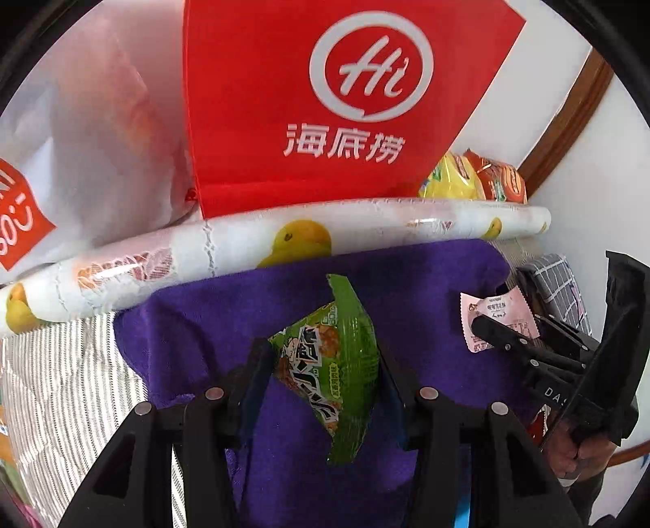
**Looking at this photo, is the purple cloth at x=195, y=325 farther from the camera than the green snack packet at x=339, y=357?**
yes

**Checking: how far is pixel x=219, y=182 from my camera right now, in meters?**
0.166 meters

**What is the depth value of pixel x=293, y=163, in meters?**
0.170 meters

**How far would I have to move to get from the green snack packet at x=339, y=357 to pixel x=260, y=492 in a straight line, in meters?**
0.121 meters

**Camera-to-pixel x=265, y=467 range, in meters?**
0.128 meters

